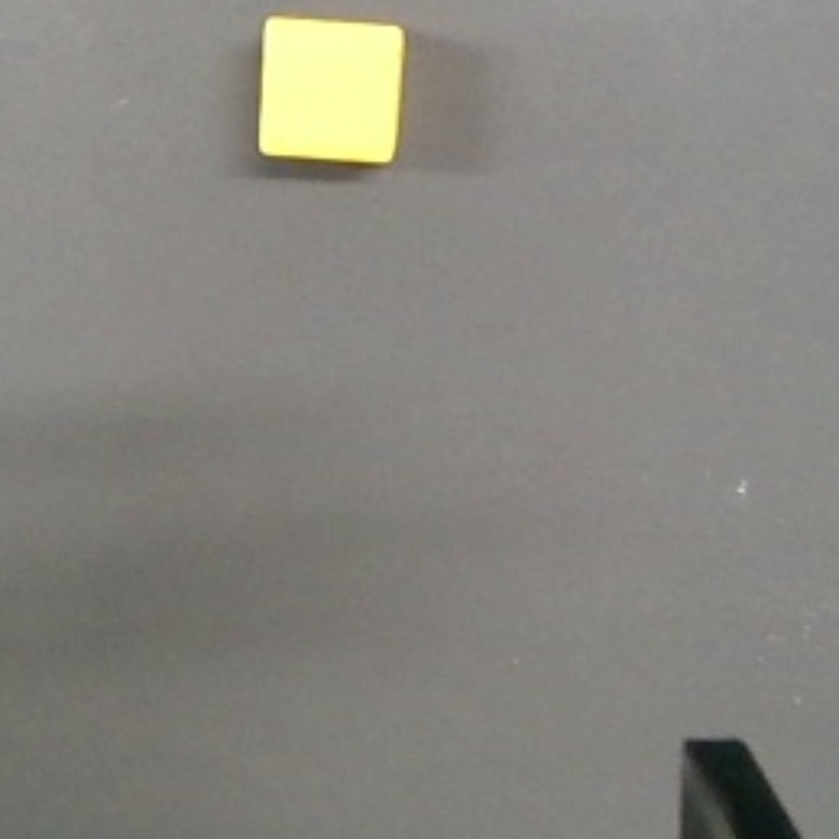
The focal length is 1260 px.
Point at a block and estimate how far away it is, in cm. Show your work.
Position in the image: (332, 76)
Edge pixels: (325, 158), (335, 19)
Span in pixels = sqrt((335 - 325)^2 + (158 - 19)^2) = 139 px
True span ≈ 5.0 cm
Distance from the camera = focal length * true span / span in pixels = 1260 * 5.0 / 139 = 45.3 cm
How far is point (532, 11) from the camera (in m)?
0.498
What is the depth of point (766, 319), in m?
0.520
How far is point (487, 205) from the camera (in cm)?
51.6
